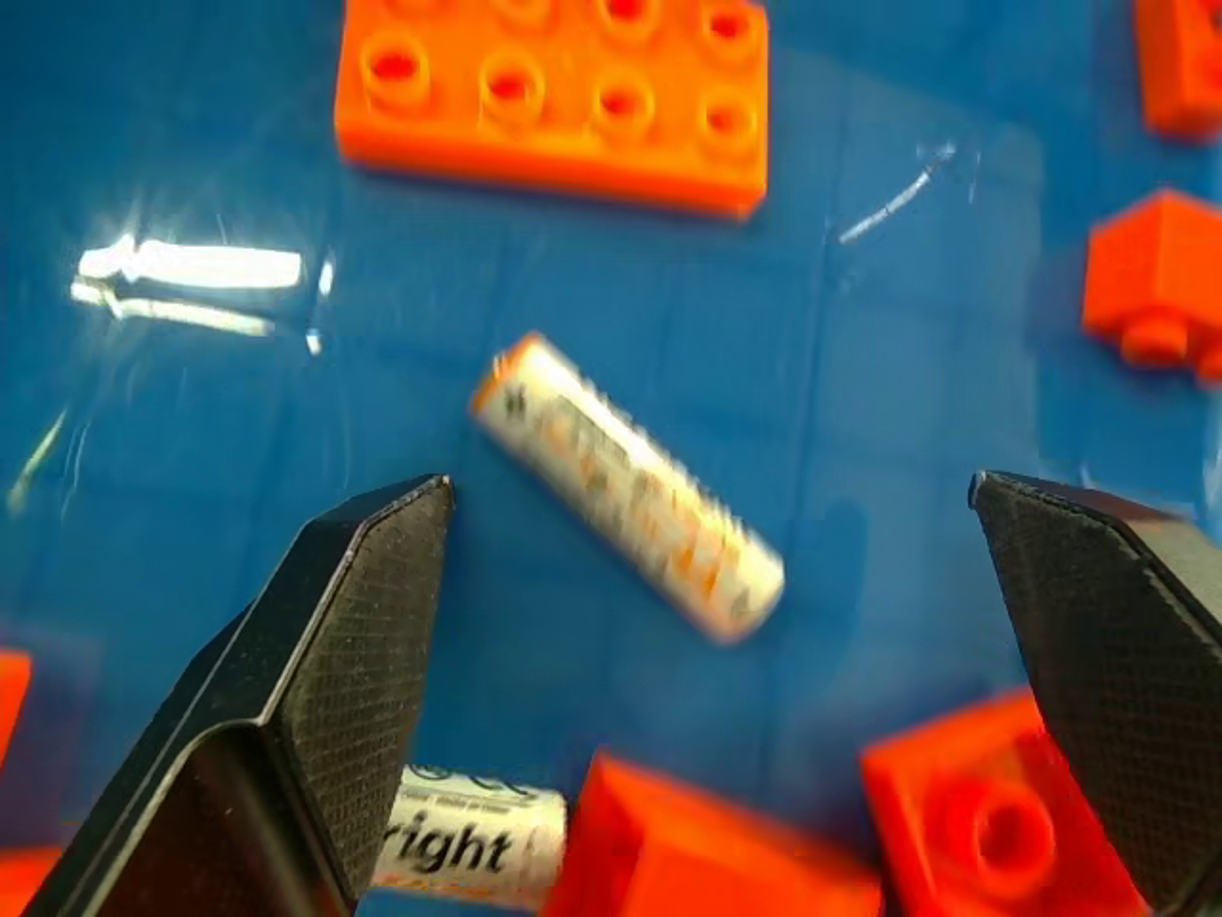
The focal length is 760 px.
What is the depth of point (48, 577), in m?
0.096
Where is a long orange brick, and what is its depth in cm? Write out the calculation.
Position in the image: (556, 98)
Edge pixels: (335, 109), (768, 109)
Size in pixels = 768 - 335 = 433 px
Real size ≈ 6.2 cm
Distance from the camera = focal length × real size / size in pixels = 760 × 6.2 / 433 = 10.9 cm
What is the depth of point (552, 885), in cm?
9.3
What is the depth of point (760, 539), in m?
0.113
